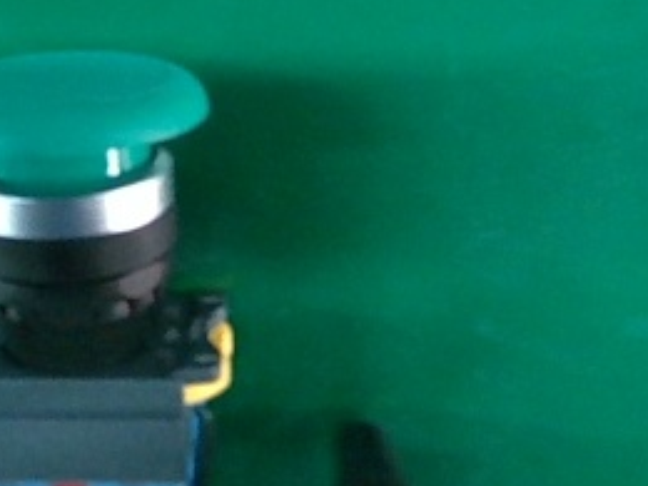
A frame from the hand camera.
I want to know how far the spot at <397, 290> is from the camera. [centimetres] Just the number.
15.3
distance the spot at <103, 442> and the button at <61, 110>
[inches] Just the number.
1.7
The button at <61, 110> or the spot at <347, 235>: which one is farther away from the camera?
spot at <347, 235>
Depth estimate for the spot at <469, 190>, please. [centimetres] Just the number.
14.9
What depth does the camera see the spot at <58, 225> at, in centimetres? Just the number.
12.0
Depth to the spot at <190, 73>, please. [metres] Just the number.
0.138
